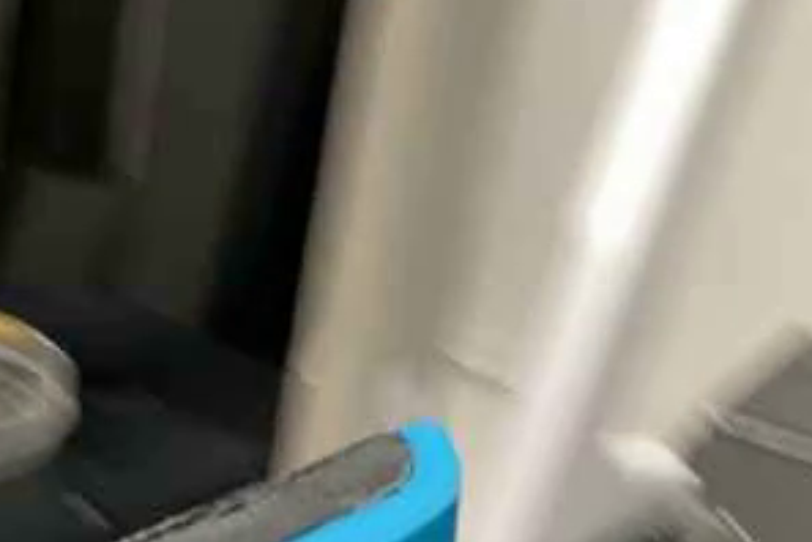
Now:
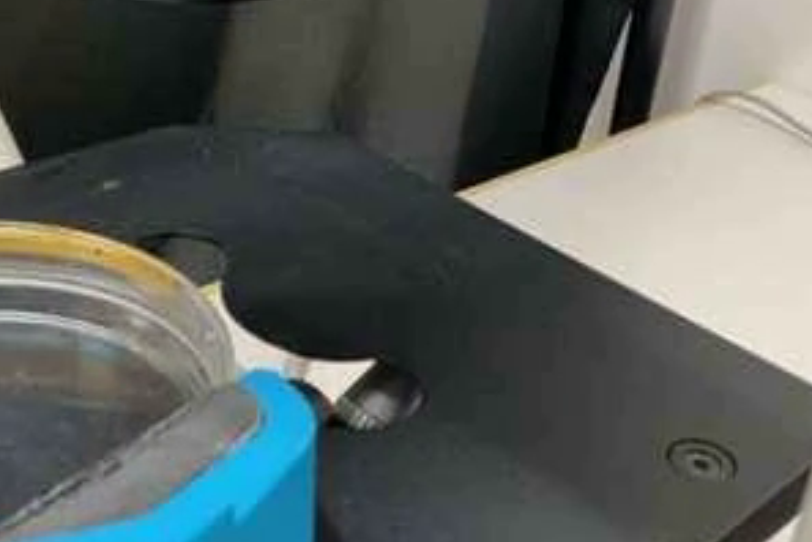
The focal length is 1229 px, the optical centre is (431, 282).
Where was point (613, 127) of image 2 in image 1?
hidden
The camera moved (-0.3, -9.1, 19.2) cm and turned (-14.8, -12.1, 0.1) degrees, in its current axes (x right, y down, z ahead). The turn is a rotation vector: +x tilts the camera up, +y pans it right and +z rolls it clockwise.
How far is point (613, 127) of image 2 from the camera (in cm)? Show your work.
In image 1: hidden, so can't triangulate
Depth by eye ≈ 110.0 cm
